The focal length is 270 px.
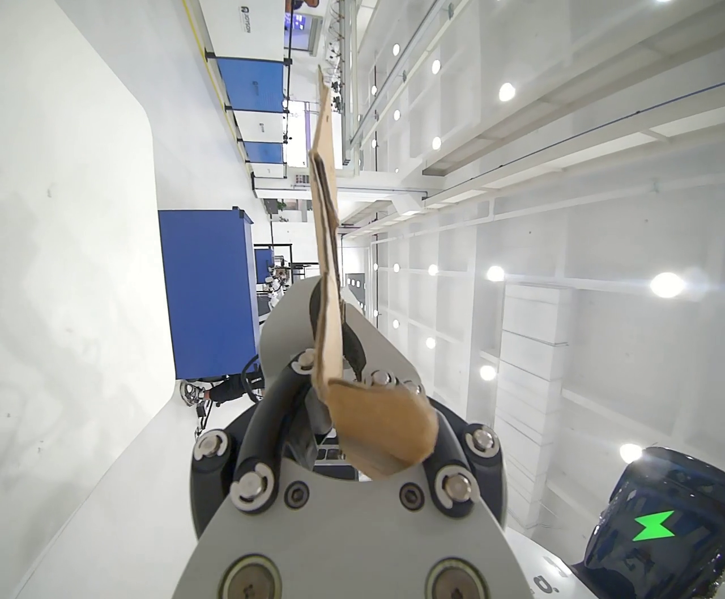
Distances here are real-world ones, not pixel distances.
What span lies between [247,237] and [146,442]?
1.59 meters

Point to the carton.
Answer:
(325, 216)

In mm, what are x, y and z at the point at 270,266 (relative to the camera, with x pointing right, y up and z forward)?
(-896, 438, 2932)

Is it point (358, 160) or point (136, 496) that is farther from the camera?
point (358, 160)

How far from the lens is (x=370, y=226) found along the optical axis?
21.804ft

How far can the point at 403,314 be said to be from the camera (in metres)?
6.68

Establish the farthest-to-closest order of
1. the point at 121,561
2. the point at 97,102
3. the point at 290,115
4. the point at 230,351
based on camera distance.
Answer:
1. the point at 290,115
2. the point at 121,561
3. the point at 230,351
4. the point at 97,102

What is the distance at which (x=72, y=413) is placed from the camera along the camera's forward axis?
30.0 centimetres

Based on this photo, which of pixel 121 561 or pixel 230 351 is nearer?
pixel 230 351

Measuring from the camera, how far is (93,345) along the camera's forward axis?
349 mm

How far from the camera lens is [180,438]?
2191mm

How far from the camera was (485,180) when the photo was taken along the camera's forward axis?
11.543 ft

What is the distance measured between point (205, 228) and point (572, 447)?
14.437 feet

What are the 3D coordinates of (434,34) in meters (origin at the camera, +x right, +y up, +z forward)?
(1.209, 4.063, 3.786)

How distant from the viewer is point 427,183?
5.12m

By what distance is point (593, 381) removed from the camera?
2.88 meters

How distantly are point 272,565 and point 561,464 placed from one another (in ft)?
15.31

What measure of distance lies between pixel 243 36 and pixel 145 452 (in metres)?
4.38
